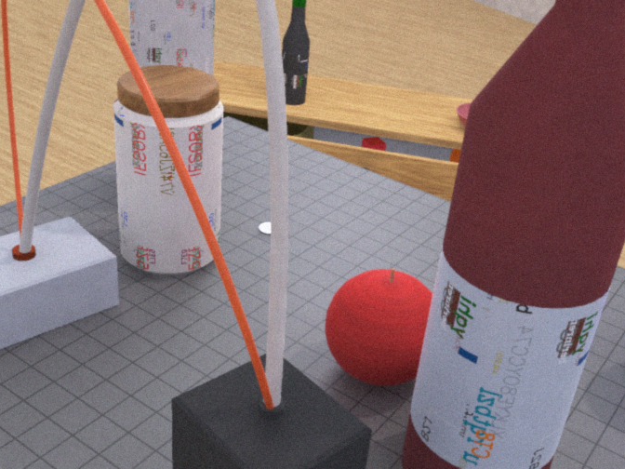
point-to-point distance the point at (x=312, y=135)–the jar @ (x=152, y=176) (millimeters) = 1262
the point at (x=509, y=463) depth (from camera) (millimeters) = 431
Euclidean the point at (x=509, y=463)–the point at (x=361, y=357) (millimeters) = 123
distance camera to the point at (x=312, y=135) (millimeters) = 1839
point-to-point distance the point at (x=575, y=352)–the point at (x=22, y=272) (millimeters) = 371
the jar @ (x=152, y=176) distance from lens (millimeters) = 596
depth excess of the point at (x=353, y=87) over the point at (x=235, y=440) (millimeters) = 1541
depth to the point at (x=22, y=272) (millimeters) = 555
